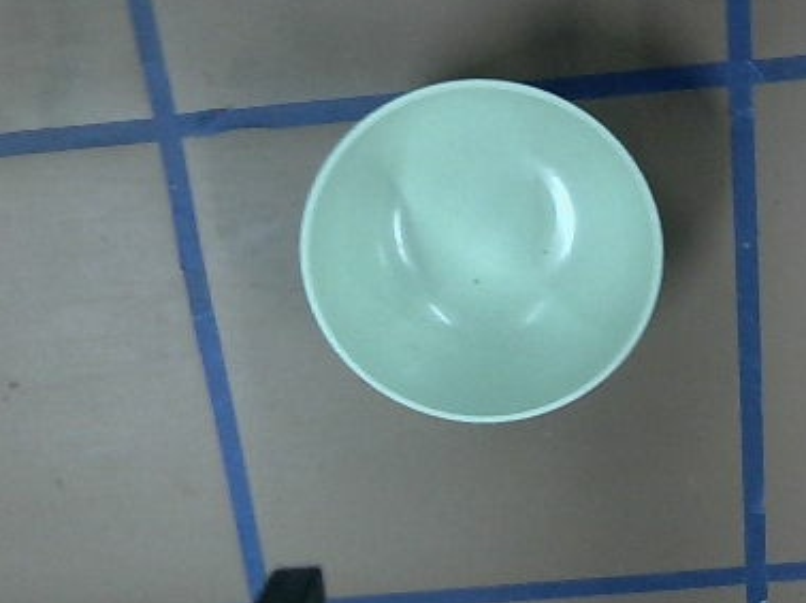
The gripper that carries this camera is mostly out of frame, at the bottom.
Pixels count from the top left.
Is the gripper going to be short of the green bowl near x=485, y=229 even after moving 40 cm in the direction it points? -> No
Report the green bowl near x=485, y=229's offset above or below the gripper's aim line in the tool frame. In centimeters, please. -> Up by 2.8 cm
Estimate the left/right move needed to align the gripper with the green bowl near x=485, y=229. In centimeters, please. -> Left by 3.9 cm
